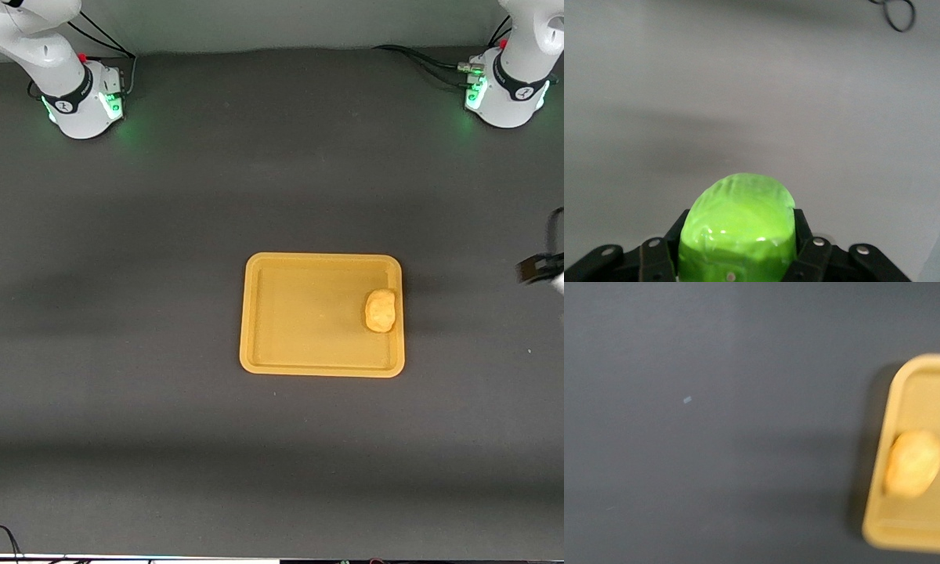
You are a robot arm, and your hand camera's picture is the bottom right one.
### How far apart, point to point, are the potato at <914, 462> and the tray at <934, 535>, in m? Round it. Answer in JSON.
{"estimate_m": 0.14}

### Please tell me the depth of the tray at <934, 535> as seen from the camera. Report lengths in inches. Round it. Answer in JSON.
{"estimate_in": 18}

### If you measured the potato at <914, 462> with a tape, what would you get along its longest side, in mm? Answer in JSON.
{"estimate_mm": 90}

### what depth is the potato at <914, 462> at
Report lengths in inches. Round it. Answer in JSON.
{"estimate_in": 16}

